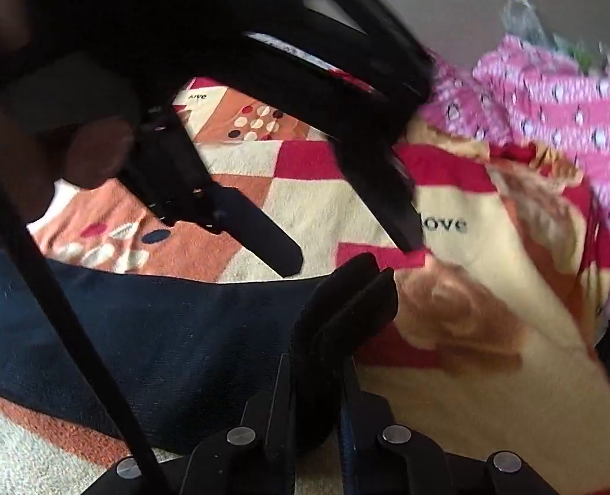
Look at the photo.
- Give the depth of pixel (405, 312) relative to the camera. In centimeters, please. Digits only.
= 23.1
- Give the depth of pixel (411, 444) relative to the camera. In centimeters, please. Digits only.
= 6.9
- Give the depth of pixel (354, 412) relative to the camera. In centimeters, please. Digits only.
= 8.5
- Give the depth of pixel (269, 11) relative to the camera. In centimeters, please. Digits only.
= 7.7
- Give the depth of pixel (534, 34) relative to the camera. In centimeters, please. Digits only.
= 105.3
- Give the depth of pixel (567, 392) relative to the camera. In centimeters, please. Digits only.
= 14.9
